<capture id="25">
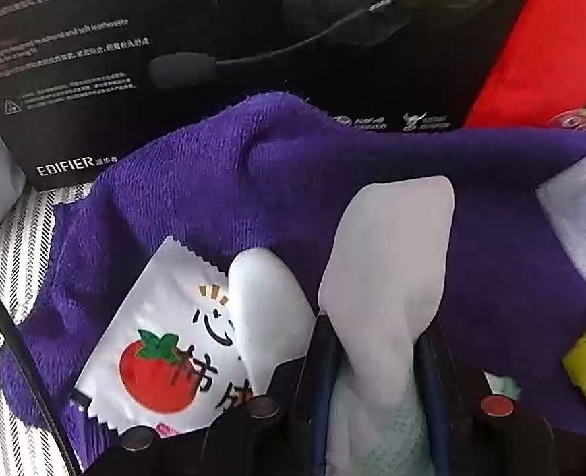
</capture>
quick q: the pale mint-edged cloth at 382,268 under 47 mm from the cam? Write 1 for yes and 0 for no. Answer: 0
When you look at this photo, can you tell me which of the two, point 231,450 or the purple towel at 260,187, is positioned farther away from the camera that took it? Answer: the purple towel at 260,187
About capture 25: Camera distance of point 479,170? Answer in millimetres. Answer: 154 mm
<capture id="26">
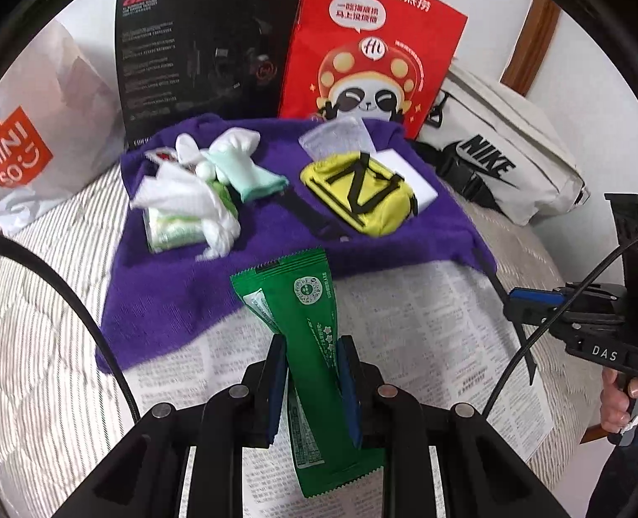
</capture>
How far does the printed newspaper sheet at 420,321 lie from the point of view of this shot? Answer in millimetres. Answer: 203 mm
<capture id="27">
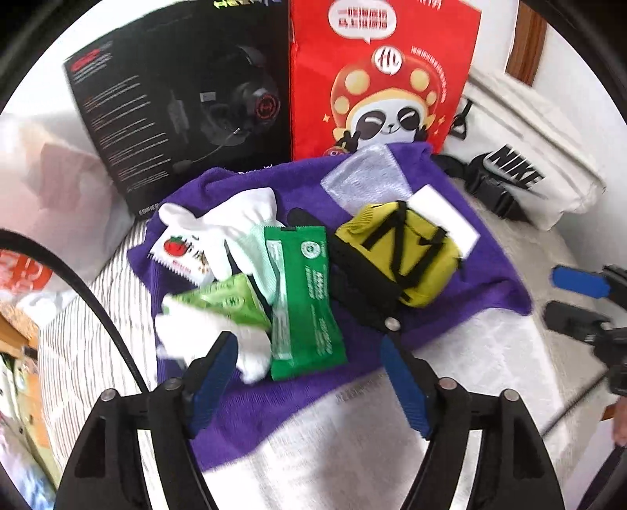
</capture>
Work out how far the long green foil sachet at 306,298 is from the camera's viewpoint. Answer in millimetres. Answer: 182 mm
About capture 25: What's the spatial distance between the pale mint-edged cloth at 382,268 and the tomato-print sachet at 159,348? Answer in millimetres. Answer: 66 mm
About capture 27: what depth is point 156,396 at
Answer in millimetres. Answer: 60 mm
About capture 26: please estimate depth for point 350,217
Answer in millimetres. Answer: 236 mm
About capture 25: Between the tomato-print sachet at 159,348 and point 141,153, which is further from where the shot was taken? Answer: point 141,153
